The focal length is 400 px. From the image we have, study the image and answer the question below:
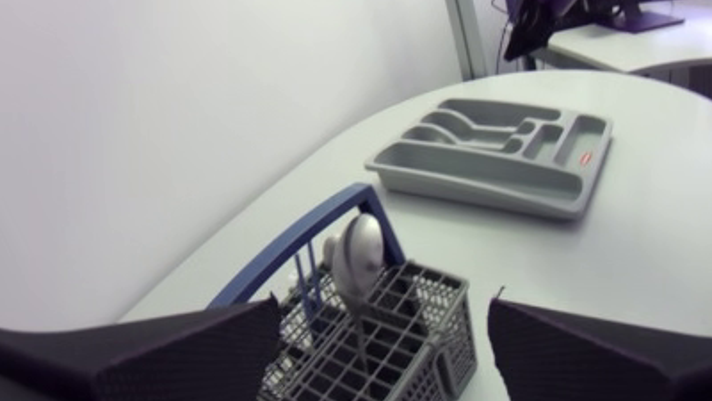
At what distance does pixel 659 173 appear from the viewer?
0.487 m

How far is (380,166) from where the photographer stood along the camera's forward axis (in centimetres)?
64.8

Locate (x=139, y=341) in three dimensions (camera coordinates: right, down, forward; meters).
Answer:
(-0.035, 0.022, 0.056)

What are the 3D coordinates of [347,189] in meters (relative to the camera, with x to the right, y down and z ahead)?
(-0.006, -0.008, 0.296)

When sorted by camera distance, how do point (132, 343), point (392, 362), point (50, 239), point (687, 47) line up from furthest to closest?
point (687, 47) > point (50, 239) > point (392, 362) > point (132, 343)

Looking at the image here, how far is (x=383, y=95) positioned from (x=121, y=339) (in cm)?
112.6

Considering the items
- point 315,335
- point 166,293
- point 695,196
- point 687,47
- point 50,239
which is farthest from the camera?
point 687,47

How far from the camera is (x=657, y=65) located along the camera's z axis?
81.0 cm

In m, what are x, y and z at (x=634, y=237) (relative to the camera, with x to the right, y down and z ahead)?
(0.345, 0.046, 0.414)

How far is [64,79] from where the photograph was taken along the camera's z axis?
0.514m

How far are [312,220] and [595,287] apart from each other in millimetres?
326

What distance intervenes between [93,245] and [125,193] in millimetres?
109

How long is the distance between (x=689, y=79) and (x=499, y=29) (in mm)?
1124

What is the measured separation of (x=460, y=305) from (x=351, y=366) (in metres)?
0.100

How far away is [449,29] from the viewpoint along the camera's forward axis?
53.61 inches

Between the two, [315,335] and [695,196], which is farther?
[695,196]

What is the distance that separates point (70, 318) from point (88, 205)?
201 millimetres

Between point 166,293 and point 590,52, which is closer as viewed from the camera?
point 166,293

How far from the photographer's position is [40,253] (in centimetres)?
51.2

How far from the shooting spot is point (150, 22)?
61.3 cm

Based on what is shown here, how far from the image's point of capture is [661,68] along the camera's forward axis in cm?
81.2

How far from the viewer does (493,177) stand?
1.977 feet

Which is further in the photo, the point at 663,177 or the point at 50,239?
the point at 50,239
